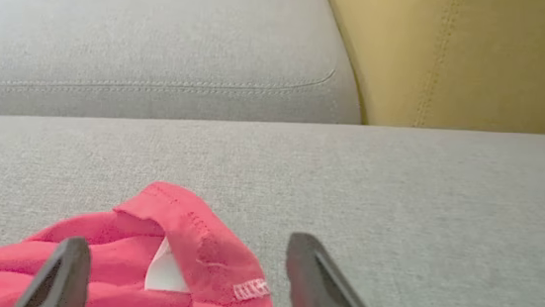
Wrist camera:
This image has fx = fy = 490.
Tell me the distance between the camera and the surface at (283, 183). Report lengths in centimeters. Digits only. 29.0
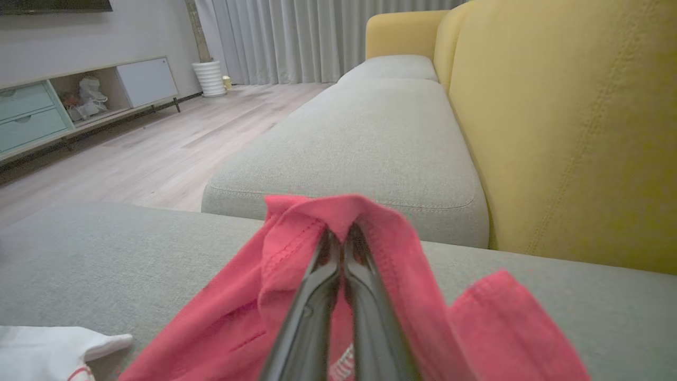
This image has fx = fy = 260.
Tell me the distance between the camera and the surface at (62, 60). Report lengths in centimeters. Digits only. 181.7
